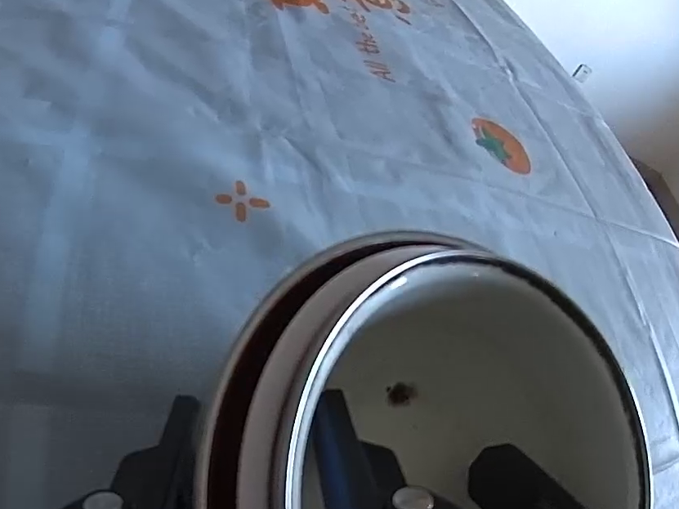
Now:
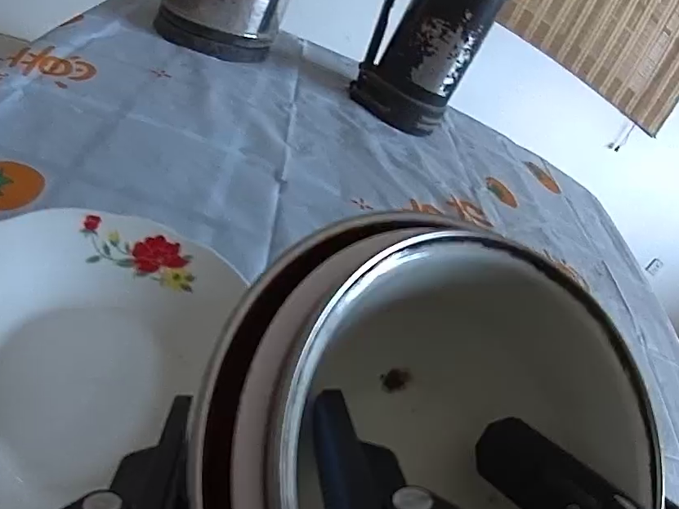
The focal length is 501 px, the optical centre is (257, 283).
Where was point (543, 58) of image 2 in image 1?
out of view
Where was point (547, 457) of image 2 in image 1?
on the gripper
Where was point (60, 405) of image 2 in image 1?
out of view
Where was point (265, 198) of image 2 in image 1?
out of view
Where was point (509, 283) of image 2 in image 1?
moved
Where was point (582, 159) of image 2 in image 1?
out of view
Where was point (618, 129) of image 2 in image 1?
out of view
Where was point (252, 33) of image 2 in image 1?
out of view
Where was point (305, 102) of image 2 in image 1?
out of view
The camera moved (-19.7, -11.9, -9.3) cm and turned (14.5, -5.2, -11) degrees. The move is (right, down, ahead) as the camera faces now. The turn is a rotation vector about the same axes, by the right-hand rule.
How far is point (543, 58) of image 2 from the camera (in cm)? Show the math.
Match in image 1: out of view, so can't triangulate
Depth by eye ≈ 160.8 cm
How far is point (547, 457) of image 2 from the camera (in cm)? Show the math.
Match in image 1: it moves with the camera, so can't triangulate
Depth by eye ≈ 10.6 cm
